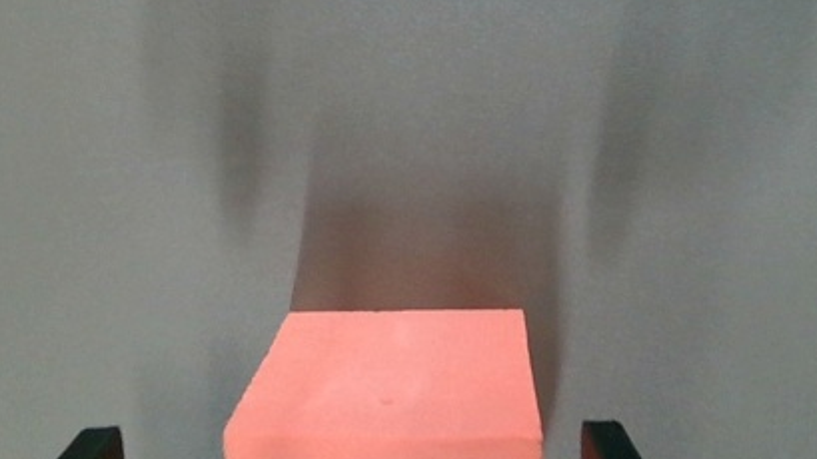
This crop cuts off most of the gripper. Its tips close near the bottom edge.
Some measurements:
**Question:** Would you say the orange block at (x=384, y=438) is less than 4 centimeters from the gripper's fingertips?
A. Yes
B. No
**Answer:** A

